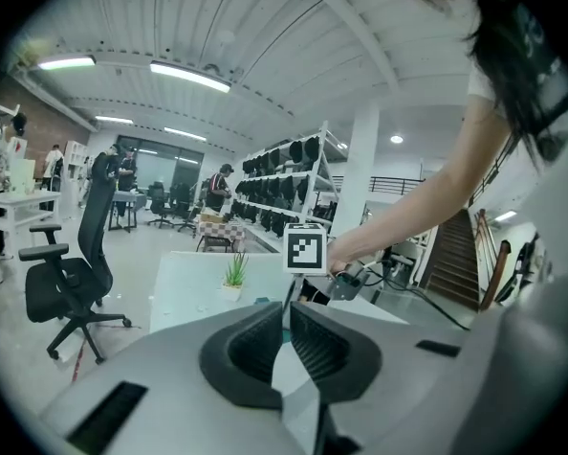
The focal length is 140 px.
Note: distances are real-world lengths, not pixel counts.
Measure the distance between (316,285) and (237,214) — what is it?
8.478 feet

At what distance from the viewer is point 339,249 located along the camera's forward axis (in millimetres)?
247

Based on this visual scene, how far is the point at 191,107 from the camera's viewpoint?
2393 mm

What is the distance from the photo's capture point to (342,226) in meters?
1.536

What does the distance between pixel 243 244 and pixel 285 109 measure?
2.577 m

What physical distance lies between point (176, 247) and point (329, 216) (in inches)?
98.13

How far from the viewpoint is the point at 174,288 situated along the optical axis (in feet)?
1.022

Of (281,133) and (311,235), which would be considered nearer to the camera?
(311,235)

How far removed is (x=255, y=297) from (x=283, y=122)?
10.366 ft

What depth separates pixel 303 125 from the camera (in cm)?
244.1

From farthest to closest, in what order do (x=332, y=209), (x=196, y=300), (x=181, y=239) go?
(x=181, y=239), (x=332, y=209), (x=196, y=300)

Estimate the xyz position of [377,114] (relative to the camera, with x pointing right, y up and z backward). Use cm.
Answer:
(119.5, 145.5, -138.5)

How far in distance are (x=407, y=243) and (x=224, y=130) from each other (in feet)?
16.357

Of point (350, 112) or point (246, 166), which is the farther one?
point (246, 166)

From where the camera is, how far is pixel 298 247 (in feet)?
0.694

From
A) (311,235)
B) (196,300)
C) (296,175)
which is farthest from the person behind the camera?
(296,175)

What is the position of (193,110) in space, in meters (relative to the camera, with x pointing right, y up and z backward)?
(-2.103, 2.742, -2.501)

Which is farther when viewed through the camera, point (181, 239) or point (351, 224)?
point (181, 239)

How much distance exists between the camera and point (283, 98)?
1.993 metres

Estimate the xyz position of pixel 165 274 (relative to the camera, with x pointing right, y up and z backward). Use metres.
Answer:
(-0.356, -0.141, -0.351)

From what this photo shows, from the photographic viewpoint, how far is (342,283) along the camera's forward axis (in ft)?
0.741

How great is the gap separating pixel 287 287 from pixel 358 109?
2197 millimetres

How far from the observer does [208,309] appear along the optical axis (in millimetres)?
290
